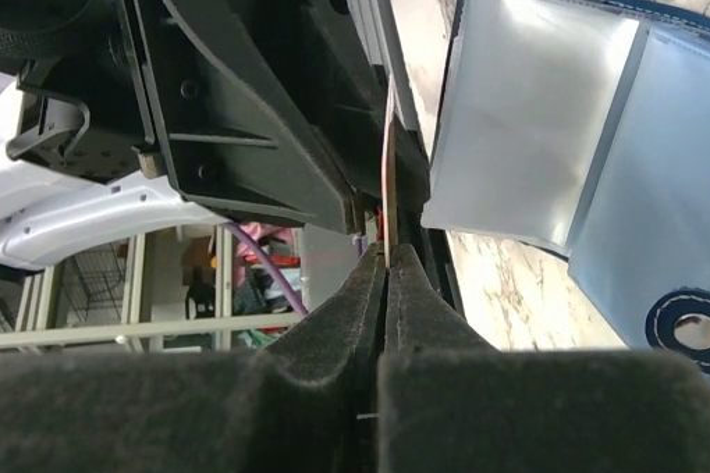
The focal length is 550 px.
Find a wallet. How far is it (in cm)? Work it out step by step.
Pixel: (649, 142)
Edges: (613, 326), (695, 12)
Span in the image = sqrt((695 - 613)^2 + (326 - 12)^2) = 325 px
Physical span: about 10.3 cm
Depth = focal length * physical span / span in the image = 550 * 10.3 / 325 = 17.4 cm
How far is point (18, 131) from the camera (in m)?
0.318
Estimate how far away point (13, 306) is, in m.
1.980
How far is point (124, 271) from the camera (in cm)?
218.8
